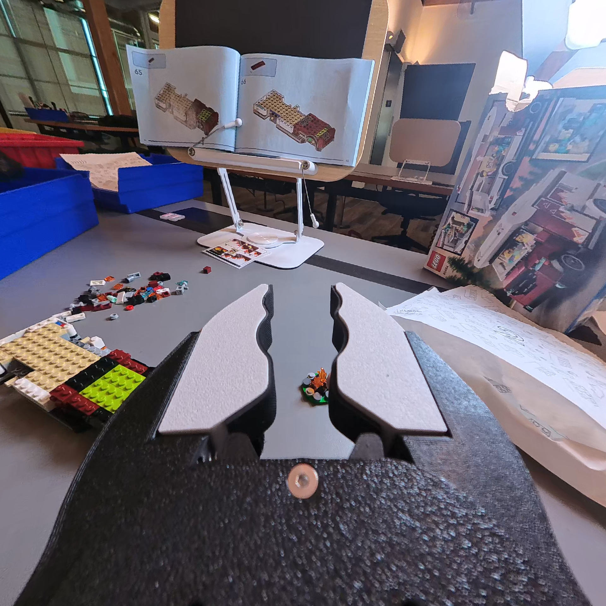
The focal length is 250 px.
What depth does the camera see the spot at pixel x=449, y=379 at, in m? 0.075
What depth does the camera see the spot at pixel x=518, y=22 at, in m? 3.893
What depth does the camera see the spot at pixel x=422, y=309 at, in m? 0.289
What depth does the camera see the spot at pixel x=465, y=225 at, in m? 0.403
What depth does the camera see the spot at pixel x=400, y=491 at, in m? 0.048
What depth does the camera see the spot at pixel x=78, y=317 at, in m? 0.289
